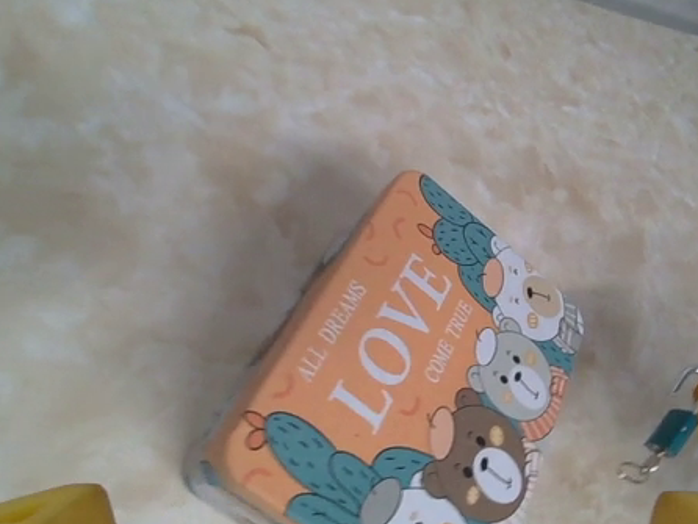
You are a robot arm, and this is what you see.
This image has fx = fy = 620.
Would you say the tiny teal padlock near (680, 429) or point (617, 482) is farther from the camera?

point (617, 482)

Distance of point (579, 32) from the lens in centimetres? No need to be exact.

58

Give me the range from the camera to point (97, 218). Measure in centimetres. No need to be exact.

30

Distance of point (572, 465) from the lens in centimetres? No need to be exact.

38

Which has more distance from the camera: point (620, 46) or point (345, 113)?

point (620, 46)

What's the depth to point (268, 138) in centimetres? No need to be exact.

36

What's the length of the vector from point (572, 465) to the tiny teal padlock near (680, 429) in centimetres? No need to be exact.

9

